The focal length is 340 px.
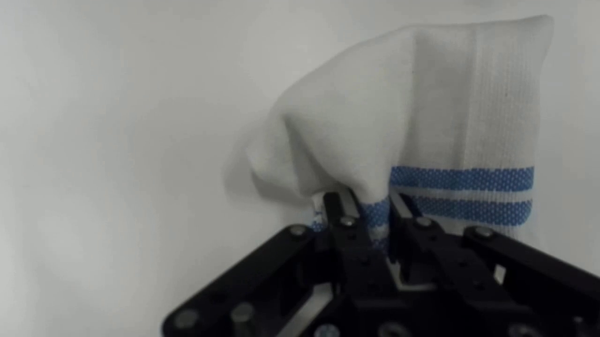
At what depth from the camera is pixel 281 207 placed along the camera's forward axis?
183 millimetres

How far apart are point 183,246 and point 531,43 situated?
7.24 inches

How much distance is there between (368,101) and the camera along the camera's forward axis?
0.487ft

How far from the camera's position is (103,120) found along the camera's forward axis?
0.620 ft

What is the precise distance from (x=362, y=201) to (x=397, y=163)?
2.6 centimetres

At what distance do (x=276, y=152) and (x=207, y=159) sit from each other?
0.046 meters

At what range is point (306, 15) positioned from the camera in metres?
0.190

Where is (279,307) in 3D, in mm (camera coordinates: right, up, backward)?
(-7, -43, -107)

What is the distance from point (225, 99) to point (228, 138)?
0.022 meters

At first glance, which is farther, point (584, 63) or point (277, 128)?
point (584, 63)

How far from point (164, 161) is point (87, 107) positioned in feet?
0.174

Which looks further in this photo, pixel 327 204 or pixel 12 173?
pixel 12 173

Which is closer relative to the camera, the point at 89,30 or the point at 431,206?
the point at 431,206

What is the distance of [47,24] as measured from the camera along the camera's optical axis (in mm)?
193

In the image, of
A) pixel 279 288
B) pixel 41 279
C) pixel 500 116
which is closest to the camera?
pixel 279 288

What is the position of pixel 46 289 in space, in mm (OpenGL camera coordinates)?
(-136, -63, -183)

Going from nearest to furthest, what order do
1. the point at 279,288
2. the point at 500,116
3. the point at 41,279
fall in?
the point at 279,288 → the point at 500,116 → the point at 41,279

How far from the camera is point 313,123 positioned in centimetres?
14.8

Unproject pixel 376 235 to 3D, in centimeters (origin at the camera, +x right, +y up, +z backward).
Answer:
(3.2, -2.8, -14.9)

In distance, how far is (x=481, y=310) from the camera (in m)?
0.079

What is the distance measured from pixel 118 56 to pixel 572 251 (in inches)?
10.39

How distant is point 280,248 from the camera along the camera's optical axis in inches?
4.31

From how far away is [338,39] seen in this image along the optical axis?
7.43 inches
